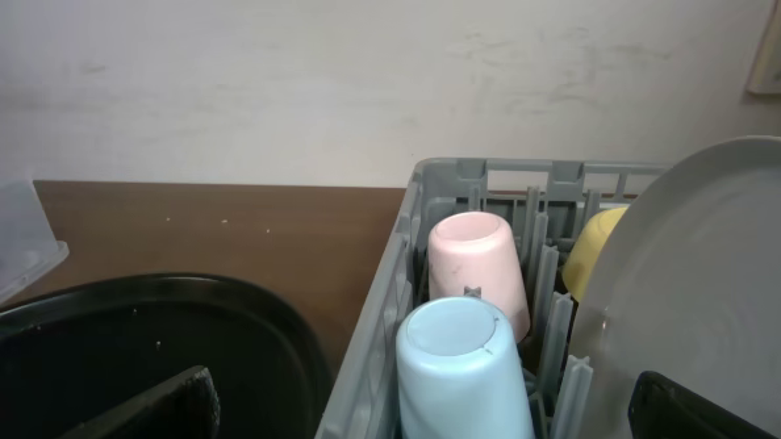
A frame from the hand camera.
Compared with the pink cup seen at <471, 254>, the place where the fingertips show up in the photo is lower.
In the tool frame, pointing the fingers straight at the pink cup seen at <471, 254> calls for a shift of 1.3 inches right and 2.1 inches down.
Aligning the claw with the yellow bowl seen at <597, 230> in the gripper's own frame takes 5.3 inches right and 2.3 inches down.
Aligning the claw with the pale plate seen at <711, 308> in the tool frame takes 5.6 inches right and 1.8 inches down.
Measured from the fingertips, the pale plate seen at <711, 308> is 7.0 inches away.
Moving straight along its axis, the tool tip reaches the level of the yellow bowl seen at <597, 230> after 8.7 inches.
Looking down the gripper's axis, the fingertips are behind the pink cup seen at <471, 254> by 6.8 inches.
